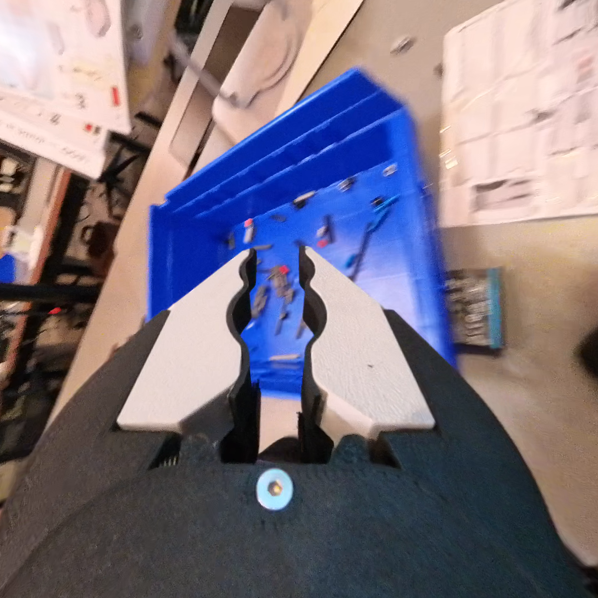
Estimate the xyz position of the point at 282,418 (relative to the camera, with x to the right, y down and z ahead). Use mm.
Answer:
(-18, 129, 335)

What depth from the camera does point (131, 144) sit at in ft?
5.582

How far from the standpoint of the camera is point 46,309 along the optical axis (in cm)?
204.6

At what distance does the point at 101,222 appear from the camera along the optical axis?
2.094 metres

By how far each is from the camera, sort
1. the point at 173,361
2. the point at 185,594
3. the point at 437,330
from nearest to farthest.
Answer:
1. the point at 185,594
2. the point at 173,361
3. the point at 437,330

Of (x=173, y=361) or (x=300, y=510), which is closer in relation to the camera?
(x=300, y=510)

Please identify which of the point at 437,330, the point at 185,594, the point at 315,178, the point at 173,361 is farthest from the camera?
the point at 315,178

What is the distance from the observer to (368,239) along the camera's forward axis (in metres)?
0.287

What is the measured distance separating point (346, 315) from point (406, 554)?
5.7 centimetres

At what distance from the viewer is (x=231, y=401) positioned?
0.230 ft

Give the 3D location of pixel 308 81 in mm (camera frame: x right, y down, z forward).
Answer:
(11, -257, 339)

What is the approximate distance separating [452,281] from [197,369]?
0.205m

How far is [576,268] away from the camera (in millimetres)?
203

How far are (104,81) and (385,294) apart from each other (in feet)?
0.999

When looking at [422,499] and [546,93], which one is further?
[546,93]

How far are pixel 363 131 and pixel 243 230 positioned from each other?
0.201m

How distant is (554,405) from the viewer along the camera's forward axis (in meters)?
0.208

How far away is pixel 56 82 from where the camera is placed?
0.234 m

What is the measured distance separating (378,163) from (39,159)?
7.768 ft

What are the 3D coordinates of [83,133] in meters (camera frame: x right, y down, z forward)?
(-0.204, -0.157, 0.259)

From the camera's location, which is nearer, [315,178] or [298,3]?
[315,178]

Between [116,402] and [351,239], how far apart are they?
263mm

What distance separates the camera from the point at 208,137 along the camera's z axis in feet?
1.520
